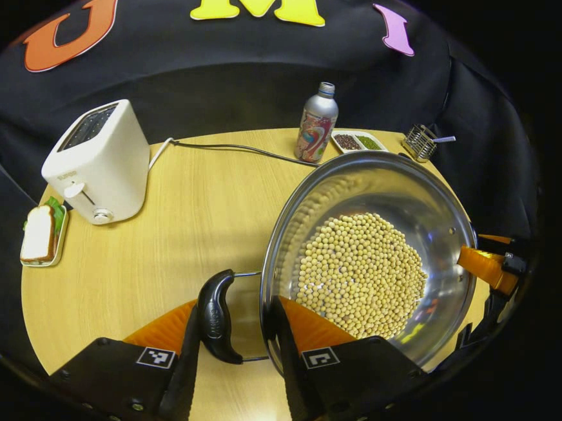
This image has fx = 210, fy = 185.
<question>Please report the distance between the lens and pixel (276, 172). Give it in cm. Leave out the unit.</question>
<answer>31.8</answer>
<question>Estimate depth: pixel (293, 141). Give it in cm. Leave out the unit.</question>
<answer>37.8</answer>
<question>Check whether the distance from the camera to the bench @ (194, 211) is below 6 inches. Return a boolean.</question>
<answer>false</answer>
